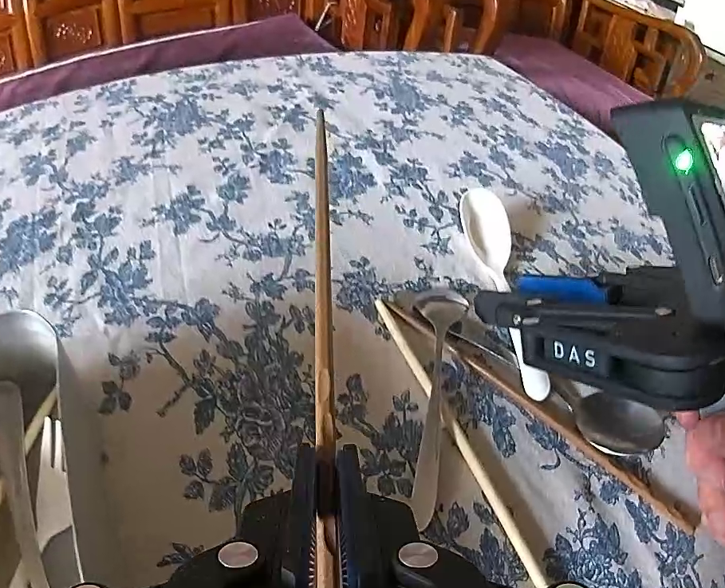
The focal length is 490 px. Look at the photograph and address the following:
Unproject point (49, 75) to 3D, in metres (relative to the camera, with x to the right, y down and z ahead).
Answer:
(-0.625, -0.469, 0.785)

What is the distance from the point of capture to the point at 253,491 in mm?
184

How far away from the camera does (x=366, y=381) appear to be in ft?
0.757

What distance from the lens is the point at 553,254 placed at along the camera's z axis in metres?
0.322

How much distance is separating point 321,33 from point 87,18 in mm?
542

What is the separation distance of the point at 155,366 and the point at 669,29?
137.7cm

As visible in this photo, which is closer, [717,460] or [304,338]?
[717,460]

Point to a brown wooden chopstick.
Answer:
[322,274]

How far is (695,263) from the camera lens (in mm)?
133

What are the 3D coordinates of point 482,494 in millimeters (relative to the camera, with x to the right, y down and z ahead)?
(53, 85, 195)

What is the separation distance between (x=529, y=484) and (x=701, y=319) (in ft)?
0.353

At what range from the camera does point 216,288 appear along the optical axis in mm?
261

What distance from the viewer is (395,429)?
214mm

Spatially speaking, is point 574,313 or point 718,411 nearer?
point 718,411

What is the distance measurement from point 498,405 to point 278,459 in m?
0.108

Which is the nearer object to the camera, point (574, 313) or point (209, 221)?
point (574, 313)

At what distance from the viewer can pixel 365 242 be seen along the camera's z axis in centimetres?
30.4

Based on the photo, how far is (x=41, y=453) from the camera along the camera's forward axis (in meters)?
0.170
